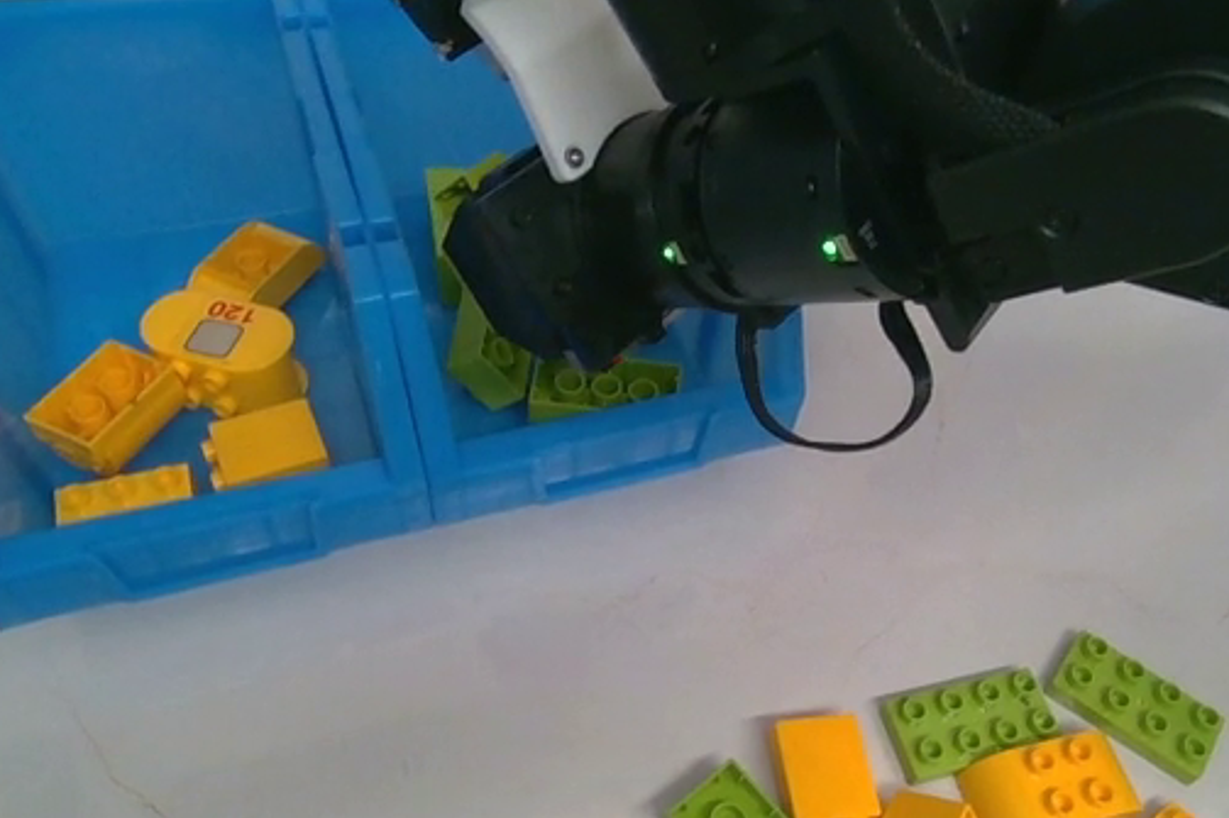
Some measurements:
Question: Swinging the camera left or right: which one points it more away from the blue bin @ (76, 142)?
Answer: Right

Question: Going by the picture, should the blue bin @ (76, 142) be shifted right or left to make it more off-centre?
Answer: Left

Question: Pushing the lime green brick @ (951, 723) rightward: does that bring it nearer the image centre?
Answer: No

